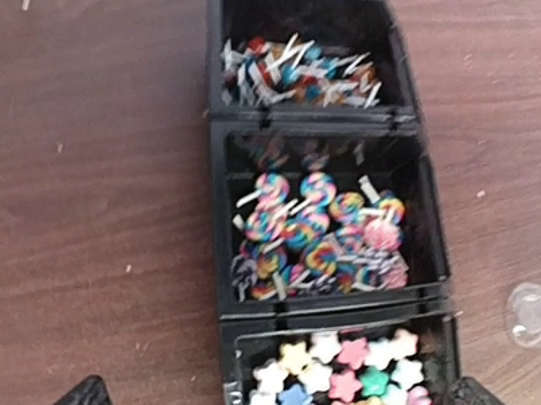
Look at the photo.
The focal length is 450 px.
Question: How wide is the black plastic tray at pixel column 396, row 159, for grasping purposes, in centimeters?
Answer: Close to 11.7 centimeters.

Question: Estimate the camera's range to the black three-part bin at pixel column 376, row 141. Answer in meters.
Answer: Roughly 0.314 meters from the viewpoint.

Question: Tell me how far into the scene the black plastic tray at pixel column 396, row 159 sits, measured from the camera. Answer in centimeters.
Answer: About 34.5 centimeters.

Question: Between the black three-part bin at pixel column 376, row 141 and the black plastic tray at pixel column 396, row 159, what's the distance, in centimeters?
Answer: The distance is about 4.1 centimeters.

